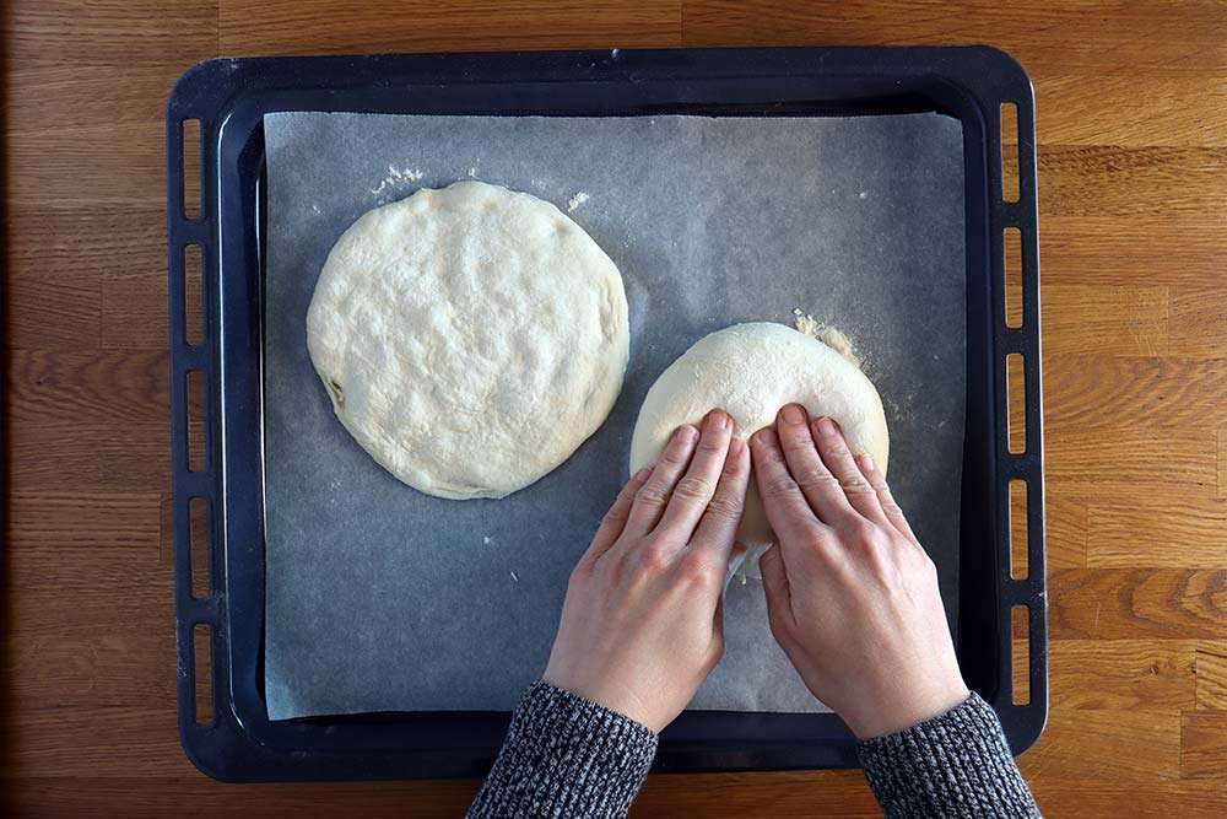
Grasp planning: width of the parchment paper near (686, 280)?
37cm

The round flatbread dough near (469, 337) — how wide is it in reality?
17cm

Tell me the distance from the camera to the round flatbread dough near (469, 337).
61cm

